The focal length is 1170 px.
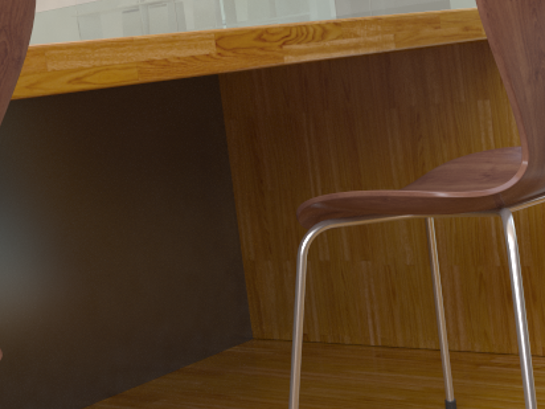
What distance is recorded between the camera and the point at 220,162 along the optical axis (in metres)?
2.39

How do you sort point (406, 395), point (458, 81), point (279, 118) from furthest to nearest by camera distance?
1. point (279, 118)
2. point (458, 81)
3. point (406, 395)

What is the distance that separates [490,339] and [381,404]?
0.31m

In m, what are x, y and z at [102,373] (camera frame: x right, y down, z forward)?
(-0.31, 0.31, 2.13)

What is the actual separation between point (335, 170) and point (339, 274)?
0.68 ft

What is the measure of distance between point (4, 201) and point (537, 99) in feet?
3.29

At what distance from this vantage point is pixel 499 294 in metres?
2.07

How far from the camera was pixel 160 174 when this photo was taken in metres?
2.26

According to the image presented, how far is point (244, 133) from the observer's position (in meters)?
2.38

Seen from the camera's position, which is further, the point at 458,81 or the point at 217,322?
the point at 217,322

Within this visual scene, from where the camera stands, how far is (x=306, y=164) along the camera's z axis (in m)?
2.29

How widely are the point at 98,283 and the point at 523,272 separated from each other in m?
0.76

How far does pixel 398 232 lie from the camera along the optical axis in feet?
7.15

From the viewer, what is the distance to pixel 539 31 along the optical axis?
1.29m

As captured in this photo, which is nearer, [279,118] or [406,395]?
[406,395]

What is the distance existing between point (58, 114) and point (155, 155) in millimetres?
245

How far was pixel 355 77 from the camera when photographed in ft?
7.15

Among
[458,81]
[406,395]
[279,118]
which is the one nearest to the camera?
[406,395]

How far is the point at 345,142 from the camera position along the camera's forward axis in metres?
2.22

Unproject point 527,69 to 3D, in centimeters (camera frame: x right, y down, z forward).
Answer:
(28, -15, 129)

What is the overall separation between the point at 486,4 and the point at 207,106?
1.20 meters

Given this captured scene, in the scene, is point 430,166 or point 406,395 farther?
point 430,166

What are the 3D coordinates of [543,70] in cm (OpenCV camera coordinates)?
(30, -15, 131)
